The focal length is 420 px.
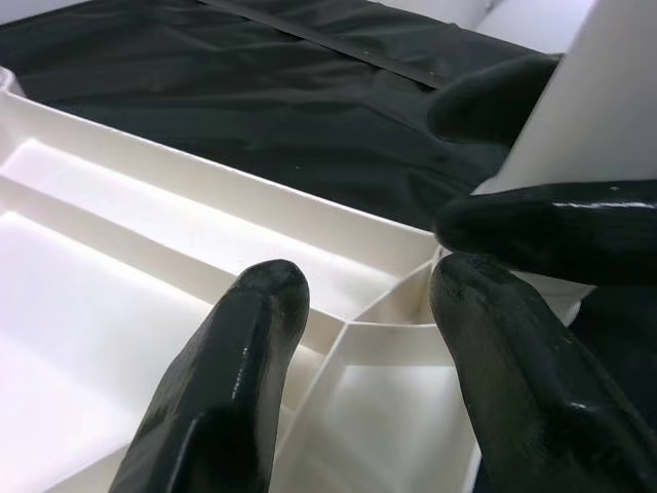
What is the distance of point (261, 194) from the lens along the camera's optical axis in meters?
0.23

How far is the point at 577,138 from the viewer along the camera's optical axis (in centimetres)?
9.4

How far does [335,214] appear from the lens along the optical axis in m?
0.21

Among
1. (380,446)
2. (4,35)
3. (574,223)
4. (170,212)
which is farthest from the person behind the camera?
(4,35)

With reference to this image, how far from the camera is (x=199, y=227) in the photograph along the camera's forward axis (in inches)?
9.35

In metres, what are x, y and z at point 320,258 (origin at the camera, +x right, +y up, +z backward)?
(-0.006, -0.006, -0.226)

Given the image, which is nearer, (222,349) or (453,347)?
(222,349)

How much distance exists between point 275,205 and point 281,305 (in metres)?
0.15

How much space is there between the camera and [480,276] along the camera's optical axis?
83mm

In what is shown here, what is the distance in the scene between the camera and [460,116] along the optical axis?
6.38 inches

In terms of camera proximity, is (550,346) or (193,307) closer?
(550,346)

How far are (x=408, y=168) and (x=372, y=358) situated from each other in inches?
7.07

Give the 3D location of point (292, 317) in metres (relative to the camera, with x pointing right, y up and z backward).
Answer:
(-0.009, -0.015, -0.090)

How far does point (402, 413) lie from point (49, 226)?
0.23 meters

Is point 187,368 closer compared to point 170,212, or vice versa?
point 187,368

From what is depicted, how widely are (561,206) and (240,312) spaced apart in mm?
69

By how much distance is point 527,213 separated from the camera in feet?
0.29

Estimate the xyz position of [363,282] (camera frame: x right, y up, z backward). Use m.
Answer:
(0.016, -0.018, -0.210)

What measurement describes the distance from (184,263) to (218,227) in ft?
0.12

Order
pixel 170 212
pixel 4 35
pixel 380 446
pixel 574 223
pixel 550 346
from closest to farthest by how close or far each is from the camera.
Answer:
1. pixel 550 346
2. pixel 574 223
3. pixel 380 446
4. pixel 170 212
5. pixel 4 35

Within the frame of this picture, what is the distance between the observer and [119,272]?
22.2 cm

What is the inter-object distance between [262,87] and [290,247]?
0.24 meters

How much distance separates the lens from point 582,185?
0.09 m
